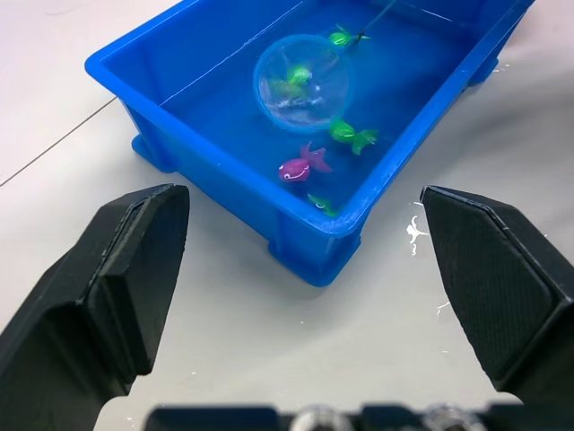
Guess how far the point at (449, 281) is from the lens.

around 3.4 inches

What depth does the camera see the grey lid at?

not in view

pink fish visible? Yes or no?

yes

